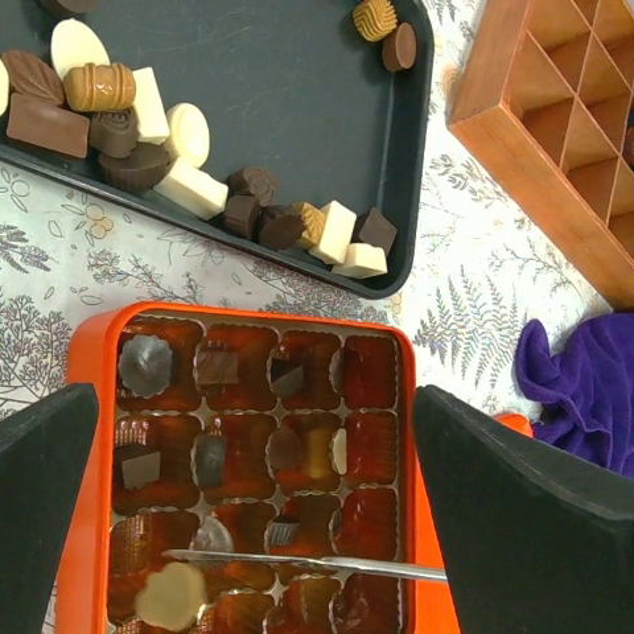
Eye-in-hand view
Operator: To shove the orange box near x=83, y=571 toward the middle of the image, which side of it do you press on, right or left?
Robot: left
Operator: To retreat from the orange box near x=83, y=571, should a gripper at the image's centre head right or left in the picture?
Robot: right
